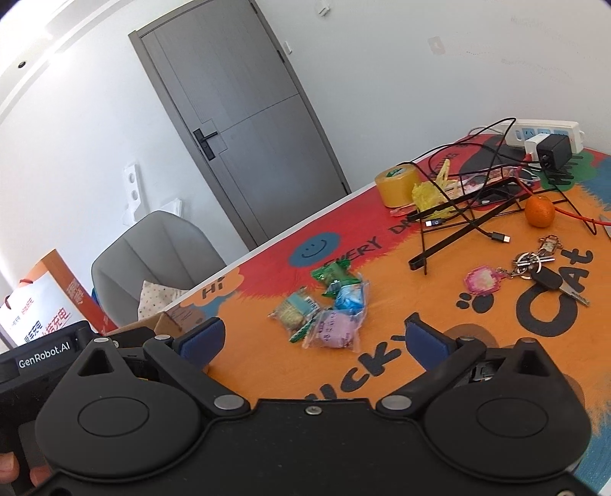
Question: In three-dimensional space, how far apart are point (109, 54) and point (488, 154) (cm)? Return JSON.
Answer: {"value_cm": 226}

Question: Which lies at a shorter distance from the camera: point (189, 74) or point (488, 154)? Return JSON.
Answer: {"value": "point (488, 154)"}

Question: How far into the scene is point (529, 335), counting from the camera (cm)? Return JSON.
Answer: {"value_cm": 19}

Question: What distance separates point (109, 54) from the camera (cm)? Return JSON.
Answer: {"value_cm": 122}

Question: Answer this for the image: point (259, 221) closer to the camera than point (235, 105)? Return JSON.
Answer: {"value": false}

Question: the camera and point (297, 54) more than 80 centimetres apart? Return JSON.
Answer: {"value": true}

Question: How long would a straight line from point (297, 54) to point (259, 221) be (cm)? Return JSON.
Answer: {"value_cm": 120}

